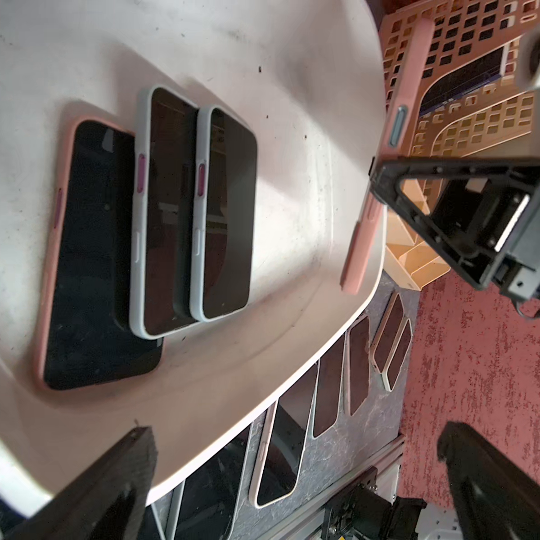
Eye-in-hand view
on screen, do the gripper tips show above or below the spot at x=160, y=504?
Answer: Above.
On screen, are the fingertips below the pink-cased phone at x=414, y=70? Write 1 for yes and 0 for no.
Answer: 1.
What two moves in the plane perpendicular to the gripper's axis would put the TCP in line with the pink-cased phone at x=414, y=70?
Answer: 6.4 cm to the right, 10.4 cm up.
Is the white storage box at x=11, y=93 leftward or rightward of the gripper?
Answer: Left.
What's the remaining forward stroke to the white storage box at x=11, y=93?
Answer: 11.0 cm.
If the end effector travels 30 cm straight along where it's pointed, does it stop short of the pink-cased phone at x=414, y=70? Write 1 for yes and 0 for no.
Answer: 0
